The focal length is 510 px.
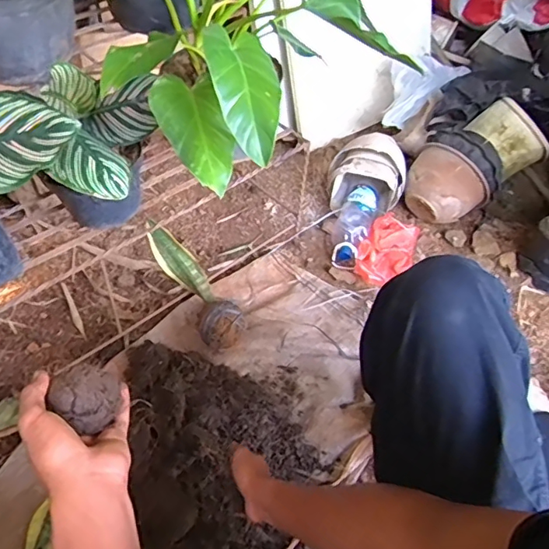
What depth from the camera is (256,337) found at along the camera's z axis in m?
1.074

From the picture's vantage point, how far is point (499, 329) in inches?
19.46

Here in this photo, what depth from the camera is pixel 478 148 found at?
124.8 cm

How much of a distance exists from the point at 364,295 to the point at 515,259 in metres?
0.383

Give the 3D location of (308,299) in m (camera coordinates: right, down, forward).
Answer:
(0.076, 0.057, 1.148)

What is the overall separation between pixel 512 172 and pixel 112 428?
3.996 feet

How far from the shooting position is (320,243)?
4.285ft

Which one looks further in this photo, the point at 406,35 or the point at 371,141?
the point at 406,35

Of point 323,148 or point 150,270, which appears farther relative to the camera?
point 323,148

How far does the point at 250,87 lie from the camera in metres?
0.630

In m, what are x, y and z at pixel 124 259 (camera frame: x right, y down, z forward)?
(-0.358, -0.036, 1.218)

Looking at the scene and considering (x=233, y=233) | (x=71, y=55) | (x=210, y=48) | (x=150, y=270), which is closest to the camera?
(x=210, y=48)

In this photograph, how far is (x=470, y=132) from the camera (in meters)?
1.299

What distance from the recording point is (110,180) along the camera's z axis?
70.3cm

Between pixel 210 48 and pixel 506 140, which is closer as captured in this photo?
pixel 210 48

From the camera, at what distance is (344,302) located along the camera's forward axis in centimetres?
113.6

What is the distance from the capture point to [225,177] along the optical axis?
0.666 metres

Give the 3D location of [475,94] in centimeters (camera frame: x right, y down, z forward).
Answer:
(51.3, -45.9, 130.0)

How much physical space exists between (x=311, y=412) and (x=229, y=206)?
654mm

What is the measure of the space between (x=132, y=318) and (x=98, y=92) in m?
0.505

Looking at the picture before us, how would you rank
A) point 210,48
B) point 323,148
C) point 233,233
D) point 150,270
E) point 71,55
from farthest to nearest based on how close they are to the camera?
point 323,148
point 233,233
point 150,270
point 71,55
point 210,48

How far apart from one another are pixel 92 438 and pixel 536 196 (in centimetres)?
129.6

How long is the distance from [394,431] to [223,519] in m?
0.404
